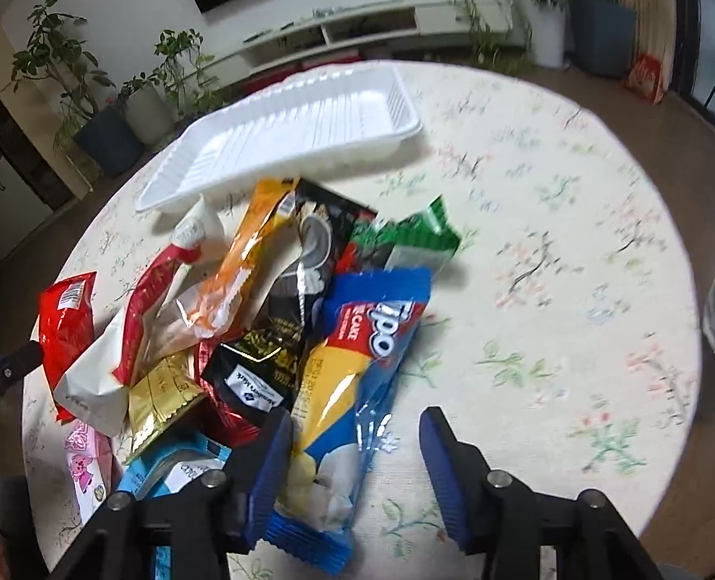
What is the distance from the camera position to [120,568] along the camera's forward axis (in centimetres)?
3.5

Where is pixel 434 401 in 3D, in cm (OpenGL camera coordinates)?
(3.8, -5.4, -15.6)

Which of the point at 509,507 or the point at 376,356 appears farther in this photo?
the point at 376,356

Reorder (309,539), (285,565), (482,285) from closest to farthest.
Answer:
1. (309,539)
2. (285,565)
3. (482,285)

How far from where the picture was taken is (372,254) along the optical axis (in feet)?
0.512

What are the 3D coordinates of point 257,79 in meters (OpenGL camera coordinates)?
(-0.592, 1.296, -1.692)

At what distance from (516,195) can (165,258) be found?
0.240m

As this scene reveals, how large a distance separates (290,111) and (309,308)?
35.5 cm

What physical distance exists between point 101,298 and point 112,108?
7.283ft

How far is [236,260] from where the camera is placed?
0.611 ft

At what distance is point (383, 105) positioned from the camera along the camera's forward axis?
0.358 m

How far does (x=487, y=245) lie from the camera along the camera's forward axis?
205 mm

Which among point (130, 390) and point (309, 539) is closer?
point (309, 539)

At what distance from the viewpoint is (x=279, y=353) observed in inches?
5.48

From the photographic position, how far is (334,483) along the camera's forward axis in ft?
0.337

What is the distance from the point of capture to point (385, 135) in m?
0.248

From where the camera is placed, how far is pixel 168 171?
1.101 feet

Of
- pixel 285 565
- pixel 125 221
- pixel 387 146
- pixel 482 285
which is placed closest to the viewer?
pixel 285 565

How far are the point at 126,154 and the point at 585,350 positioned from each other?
8.641 ft

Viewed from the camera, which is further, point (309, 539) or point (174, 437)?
point (174, 437)

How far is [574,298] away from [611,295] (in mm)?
27

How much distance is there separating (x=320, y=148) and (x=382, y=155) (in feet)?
0.186

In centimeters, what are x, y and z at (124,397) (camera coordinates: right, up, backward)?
(-12.8, -5.5, -14.4)
